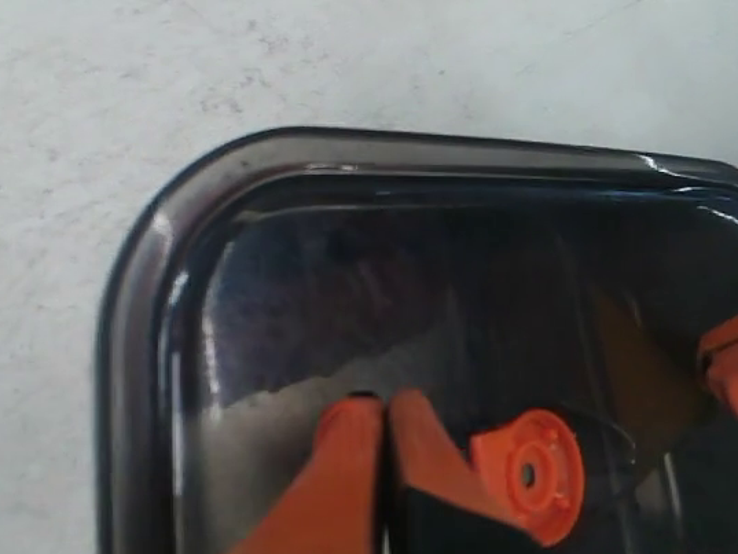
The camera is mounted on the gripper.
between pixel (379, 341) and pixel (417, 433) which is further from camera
pixel (379, 341)
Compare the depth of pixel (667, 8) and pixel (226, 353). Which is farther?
pixel (667, 8)
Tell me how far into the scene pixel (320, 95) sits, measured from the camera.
~208mm
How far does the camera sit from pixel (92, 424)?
~160mm
